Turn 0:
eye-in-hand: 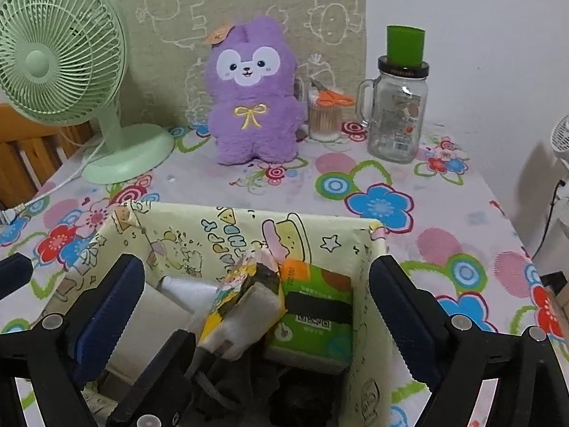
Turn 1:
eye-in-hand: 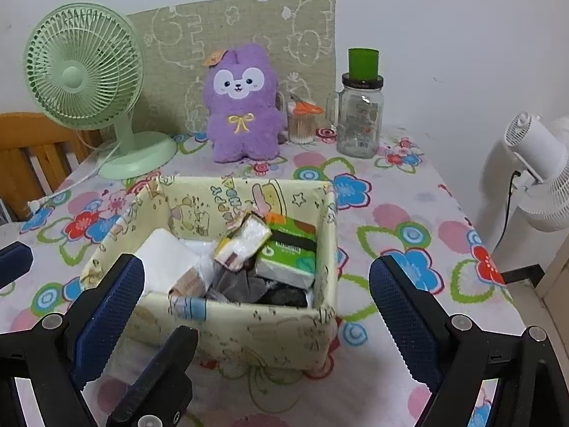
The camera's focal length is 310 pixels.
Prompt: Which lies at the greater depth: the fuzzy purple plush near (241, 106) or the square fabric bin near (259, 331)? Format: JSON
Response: {"answer": "fuzzy purple plush"}

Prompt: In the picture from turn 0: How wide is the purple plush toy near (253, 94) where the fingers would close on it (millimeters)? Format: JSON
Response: {"answer_mm": 120}

